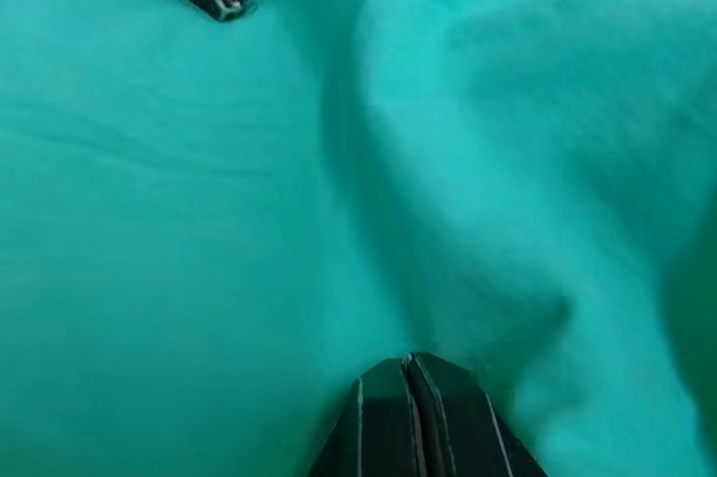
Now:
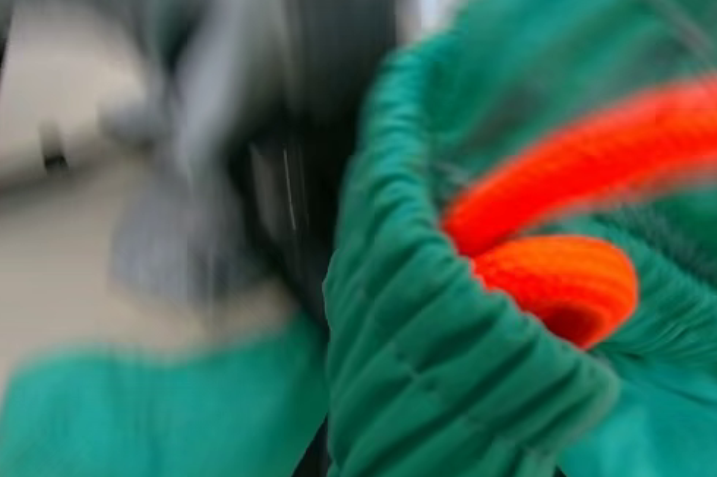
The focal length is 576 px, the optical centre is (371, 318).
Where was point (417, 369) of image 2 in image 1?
moved
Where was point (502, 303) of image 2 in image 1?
out of view
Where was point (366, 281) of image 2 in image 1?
moved
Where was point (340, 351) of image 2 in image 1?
moved
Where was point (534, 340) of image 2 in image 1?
out of view
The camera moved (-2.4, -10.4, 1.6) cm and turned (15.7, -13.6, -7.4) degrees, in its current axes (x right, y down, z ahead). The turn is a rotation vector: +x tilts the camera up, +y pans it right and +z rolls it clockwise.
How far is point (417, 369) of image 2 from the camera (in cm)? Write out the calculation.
Match in image 1: it moved, so can't triangulate
Depth by eye ≈ 5.7 cm
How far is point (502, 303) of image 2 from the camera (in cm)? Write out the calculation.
Match in image 1: out of view, so can't triangulate
Depth by eye ≈ 5.3 cm
